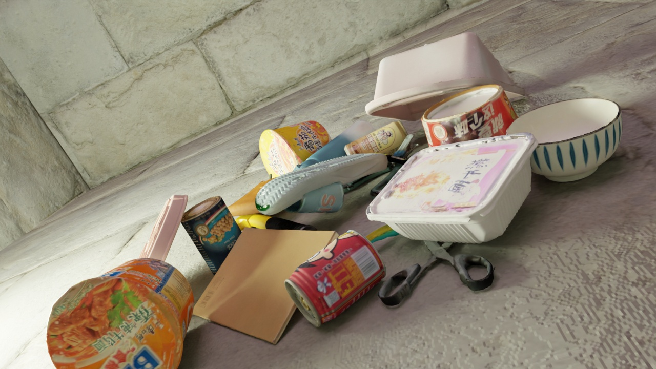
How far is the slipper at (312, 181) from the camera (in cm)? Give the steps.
Edges: (256, 207), (384, 154)
Actual size across the line of sight ≈ 21.9 cm
Apparent size = √((384 − 256)² + (207 − 154)²) = 139 px
Focal length ≈ 470 px
Distance = focal length × actual size ÷ apparent size = 470 × 21.9 ÷ 139 = 74.1 cm
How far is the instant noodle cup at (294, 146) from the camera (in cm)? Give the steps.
Edges: (261, 157), (327, 131)
Actual size across the line of sight ≈ 15.0 cm
Apparent size = √((327 − 261)² + (157 − 131)²) = 71 px
Distance = focal length × actual size ÷ apparent size = 470 × 15.0 ÷ 71 = 99.3 cm
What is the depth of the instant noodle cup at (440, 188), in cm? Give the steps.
Edges: (365, 210), (531, 184)
Actual size across the line of sight ≈ 18.9 cm
Apparent size = √((531 − 365)² + (210 − 184)²) = 168 px
Distance = focal length × actual size ÷ apparent size = 470 × 18.9 ÷ 168 = 52.9 cm
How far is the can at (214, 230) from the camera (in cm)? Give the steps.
Edges: (187, 210), (221, 264)
Actual size across the line of sight ≈ 10.3 cm
Apparent size = √((221 − 187)² + (264 − 210)²) = 64 px
Distance = focal length × actual size ÷ apparent size = 470 × 10.3 ÷ 64 = 75.6 cm
